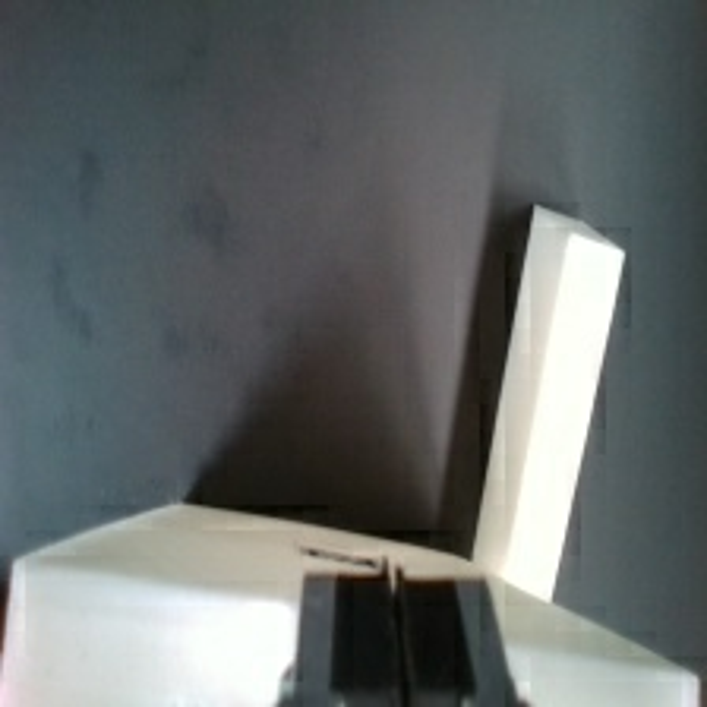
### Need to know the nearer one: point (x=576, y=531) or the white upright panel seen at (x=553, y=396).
Going with the white upright panel seen at (x=553, y=396).

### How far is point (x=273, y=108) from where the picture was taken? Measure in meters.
Point (x=273, y=108) sits about 0.184 meters away.

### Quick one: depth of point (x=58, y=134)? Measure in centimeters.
Maybe 18.0 centimeters.

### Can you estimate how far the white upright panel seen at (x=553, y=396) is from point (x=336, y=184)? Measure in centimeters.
Straight line: 9.2 centimeters.

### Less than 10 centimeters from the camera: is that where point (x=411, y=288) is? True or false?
false

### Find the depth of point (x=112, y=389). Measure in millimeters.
I'd estimate 199 millimeters.

